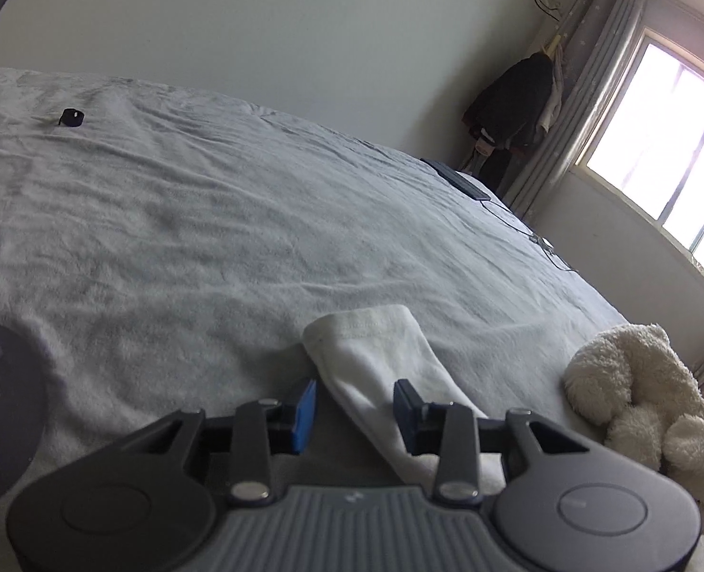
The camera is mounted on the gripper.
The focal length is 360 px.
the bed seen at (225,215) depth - 25.8 cm
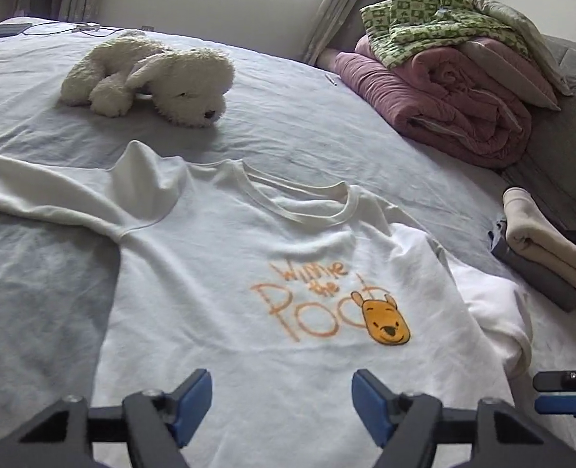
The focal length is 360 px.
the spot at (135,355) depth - 19.3 cm
